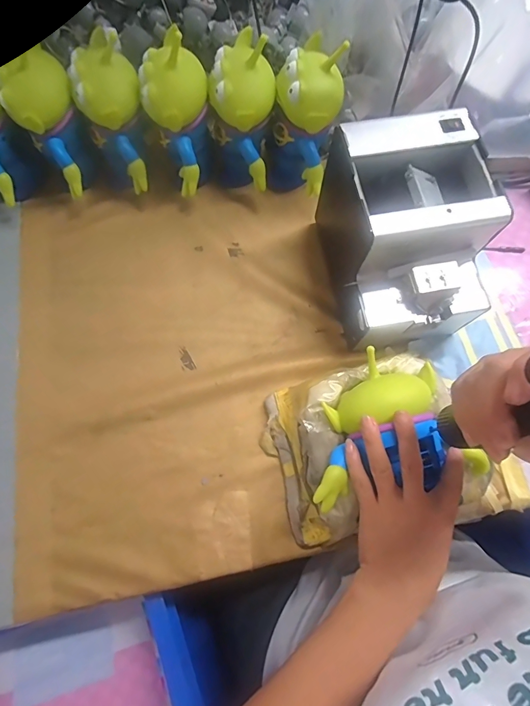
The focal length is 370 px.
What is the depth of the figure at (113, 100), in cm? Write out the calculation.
Endpoints: (76, 48), (147, 190)
Physical size ≈ 19.0 cm
Size in pixels = √((147 - 76)² + (190 - 48)²) = 159 px
Depth = focal length × physical size / size in pixels = 370 × 19.0 / 159 = 44.2 cm
